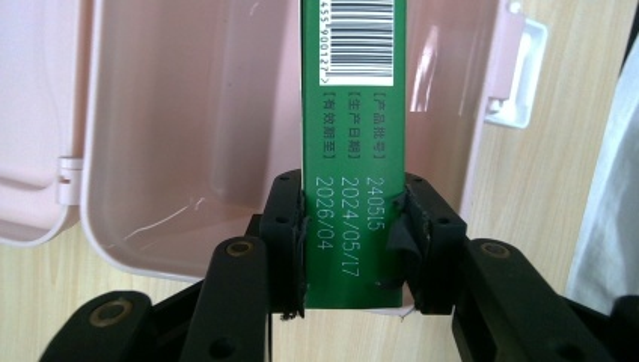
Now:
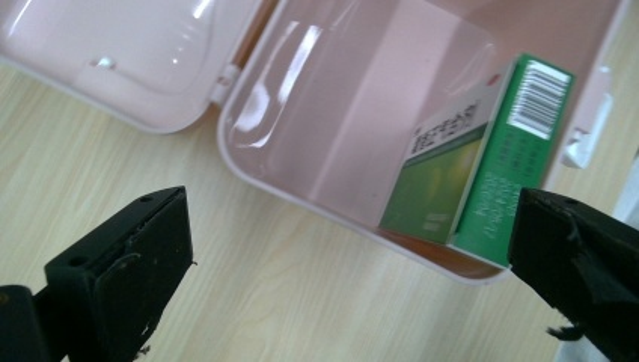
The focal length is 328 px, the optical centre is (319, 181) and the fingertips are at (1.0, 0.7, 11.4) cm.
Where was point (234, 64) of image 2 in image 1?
[71, 155]
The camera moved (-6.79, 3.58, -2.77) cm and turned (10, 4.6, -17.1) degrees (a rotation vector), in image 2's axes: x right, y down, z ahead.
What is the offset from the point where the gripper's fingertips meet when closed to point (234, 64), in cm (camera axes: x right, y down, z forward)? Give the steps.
In image 1: (71, 155)
Lens distortion: small
With the camera's turn undone = (71, 155) rotated by (-10, -4.6, 17.1) degrees = (44, 132)
Shift in x = 44 - 234 = -190 px
Pixels from centre = 44 - 319 = -275 px
Depth = (focal length · move right - pixels from centre · move ahead) / shift = (328 · (-6.79) - (-275) · (-2.77)) / (-190) = (-2227.12 - 761.75) / (-190) = -2988.87 / (-190) = 15.7 cm
Right of the camera = (x - centre x) · depth / focal length = (234 - 319) · 15.7 / 328 = -4.1 cm
Down from the camera = (y - centre y) · depth / focal length = (64 - 181) · 15.7 / 328 = -5.6 cm
Offset = (right, down, depth) - fingertips = (-4.1, -5.6, 15.7) - (1.0, 0.7, 11.4) = (-5.1, -6.3, 4.3) cm
Between the fingers? no
